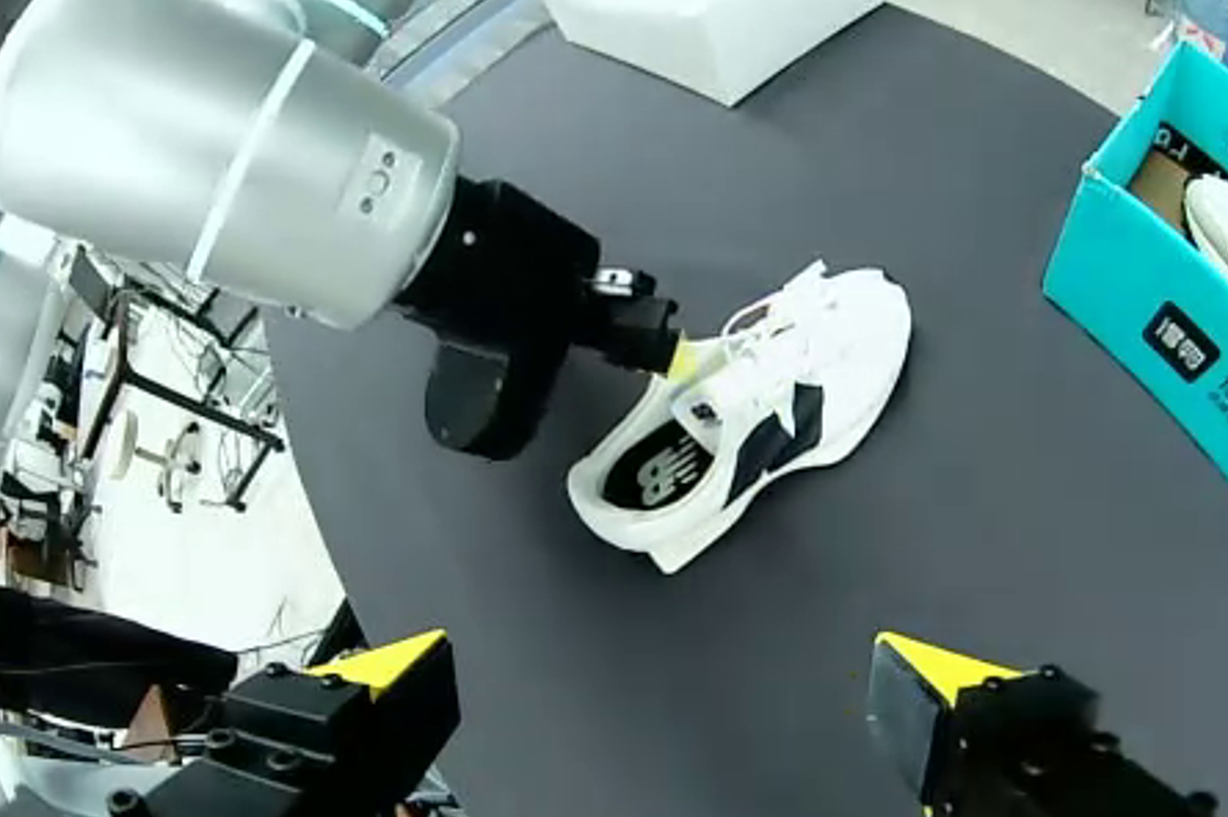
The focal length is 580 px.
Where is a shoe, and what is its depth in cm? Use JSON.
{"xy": [785, 390], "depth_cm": 38.8}
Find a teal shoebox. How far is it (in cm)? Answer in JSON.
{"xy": [1124, 258], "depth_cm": 29.5}
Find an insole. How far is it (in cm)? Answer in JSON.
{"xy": [663, 465], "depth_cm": 42.3}
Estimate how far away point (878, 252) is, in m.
0.47
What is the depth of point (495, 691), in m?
0.45
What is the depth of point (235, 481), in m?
1.87
